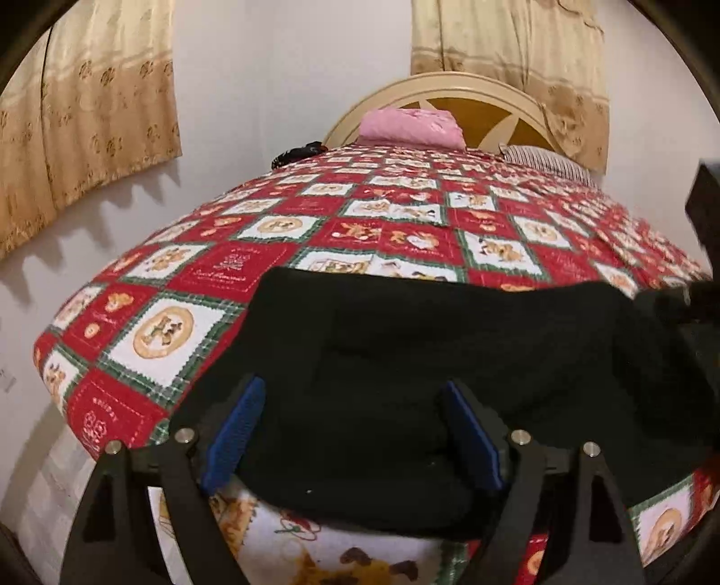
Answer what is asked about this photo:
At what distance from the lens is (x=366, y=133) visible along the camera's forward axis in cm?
122.4

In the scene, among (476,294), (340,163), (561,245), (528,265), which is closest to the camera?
(476,294)

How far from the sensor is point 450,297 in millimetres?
147

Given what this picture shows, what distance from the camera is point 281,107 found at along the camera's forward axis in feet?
5.13

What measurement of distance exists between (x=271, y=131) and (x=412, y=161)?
1.45 meters

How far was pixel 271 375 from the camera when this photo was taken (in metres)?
0.12

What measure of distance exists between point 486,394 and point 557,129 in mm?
2021

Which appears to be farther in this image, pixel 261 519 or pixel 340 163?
pixel 340 163

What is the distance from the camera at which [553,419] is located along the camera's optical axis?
9.7 cm

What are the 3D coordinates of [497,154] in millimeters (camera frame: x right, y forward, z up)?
(904, 1342, 954)

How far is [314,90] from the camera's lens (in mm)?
1453

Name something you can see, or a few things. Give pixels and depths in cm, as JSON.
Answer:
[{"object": "cream headboard", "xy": [450, 90], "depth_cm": 124.4}, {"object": "striped pillow", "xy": [549, 162], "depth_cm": 108.5}, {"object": "pink pillow", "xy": [412, 126], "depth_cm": 116.4}, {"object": "black pants", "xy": [450, 360], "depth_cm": 12.6}, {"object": "red patchwork quilt", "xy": [383, 216], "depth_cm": 32.9}]

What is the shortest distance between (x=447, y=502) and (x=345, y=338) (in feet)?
0.29

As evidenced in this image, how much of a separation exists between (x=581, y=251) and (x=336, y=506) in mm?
393

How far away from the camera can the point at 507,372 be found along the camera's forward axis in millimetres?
117

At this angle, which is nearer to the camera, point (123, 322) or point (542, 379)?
point (542, 379)

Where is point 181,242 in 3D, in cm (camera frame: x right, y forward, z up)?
(-21.4, 29.2, 8.2)

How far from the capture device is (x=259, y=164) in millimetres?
1732
